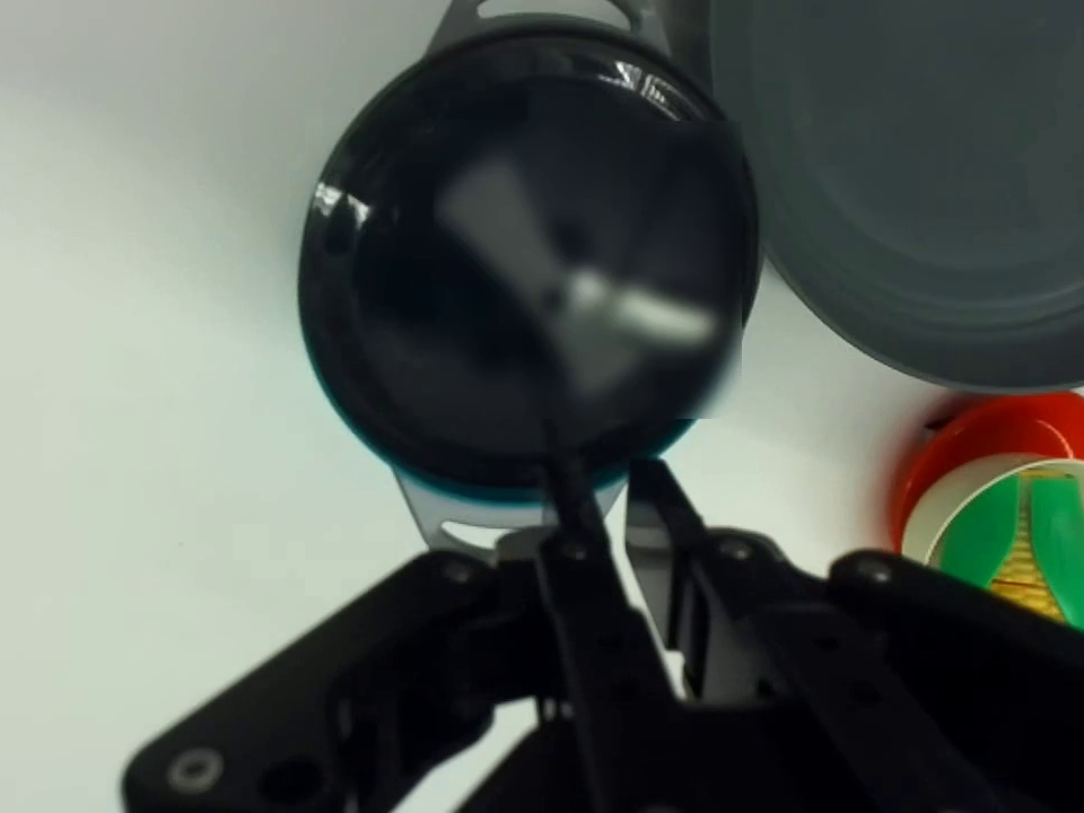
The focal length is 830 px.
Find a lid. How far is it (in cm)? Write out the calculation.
Position in the image: (426, 329)
Endpoints: (368, 446), (690, 82)
Size in the image = √((690 - 368)² + (446 - 82)²) = 486 px
True size ≈ 10.8 cm
Distance = focal length · true size / size in the image = 830 · 10.8 / 486 = 18.4 cm
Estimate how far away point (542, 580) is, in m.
0.12
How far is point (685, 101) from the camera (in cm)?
17.7
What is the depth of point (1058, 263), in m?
0.30
